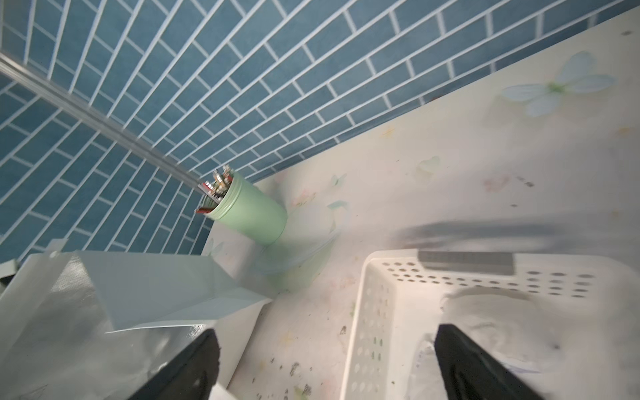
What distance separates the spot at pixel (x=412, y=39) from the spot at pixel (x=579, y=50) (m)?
roughly 0.239 m
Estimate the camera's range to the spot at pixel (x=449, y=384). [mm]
Looks like 85 mm.
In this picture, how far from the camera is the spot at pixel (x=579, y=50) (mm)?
That's 334 mm.
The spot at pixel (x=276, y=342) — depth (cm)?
Depth: 40.5 cm.
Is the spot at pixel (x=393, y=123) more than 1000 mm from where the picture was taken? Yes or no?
No
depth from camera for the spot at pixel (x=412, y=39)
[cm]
About 39.3 cm from the camera.
